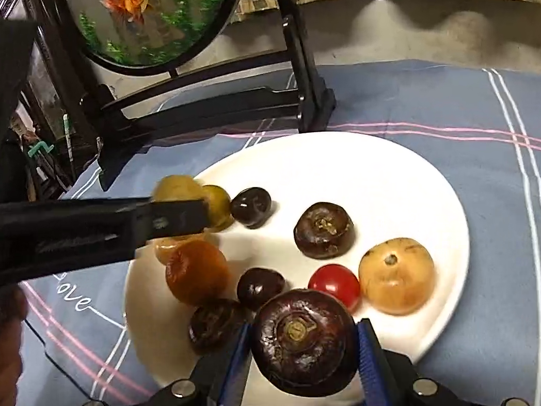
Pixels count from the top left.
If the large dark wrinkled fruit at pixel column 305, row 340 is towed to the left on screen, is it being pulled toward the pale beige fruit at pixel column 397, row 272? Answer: no
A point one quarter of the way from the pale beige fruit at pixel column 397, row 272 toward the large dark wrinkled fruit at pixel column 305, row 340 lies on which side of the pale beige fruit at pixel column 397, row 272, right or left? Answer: left
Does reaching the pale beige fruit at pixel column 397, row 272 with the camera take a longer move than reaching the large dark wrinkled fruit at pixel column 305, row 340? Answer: yes
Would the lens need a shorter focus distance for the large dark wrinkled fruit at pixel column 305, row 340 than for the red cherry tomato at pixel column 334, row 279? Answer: yes
